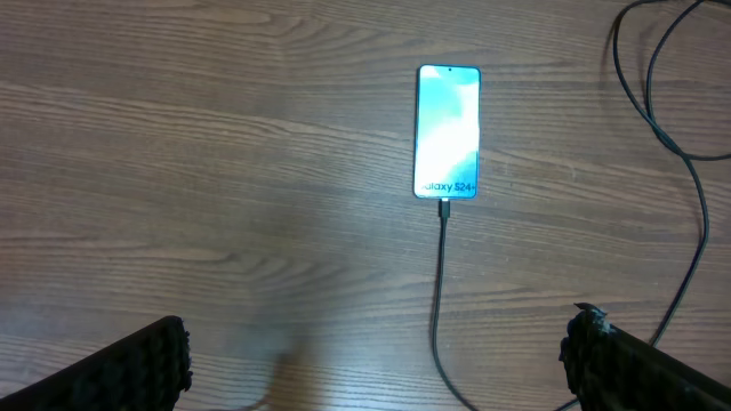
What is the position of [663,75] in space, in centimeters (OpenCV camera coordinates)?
(37.7, -16.6, 46.6)

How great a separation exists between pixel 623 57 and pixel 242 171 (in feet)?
1.61

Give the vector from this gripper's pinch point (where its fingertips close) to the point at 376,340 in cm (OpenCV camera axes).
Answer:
(1.3, 12.7, 34.7)

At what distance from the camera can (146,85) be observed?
424mm

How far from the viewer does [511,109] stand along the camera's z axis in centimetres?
45.3

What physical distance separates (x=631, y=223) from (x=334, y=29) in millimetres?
439

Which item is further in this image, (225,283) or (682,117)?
(682,117)

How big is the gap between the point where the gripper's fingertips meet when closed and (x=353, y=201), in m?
0.35

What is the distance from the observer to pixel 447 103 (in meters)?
0.44

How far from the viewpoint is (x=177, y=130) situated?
42.7 centimetres

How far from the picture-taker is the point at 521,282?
0.45m

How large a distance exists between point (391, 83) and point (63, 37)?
0.38 metres

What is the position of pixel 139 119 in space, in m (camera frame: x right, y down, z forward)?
(-0.261, -0.100, 0.424)

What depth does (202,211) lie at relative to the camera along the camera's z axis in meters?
0.43

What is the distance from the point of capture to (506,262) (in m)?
0.45

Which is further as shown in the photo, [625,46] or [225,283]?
[625,46]

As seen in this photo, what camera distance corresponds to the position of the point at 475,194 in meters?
0.44

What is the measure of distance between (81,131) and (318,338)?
362 mm

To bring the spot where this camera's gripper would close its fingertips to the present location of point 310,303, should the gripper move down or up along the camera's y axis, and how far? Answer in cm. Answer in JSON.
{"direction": "down", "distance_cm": 8.1}

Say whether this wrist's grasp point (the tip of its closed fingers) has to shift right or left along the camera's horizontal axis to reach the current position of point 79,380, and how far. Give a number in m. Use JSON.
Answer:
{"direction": "left", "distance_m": 0.046}

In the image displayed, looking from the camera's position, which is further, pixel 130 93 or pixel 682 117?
pixel 682 117

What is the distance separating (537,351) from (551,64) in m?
0.36

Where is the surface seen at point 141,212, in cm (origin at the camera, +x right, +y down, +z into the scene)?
(-25.9, 0.8, 42.4)

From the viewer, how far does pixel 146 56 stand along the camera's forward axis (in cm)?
42.5

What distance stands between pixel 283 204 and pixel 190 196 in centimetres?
10.8
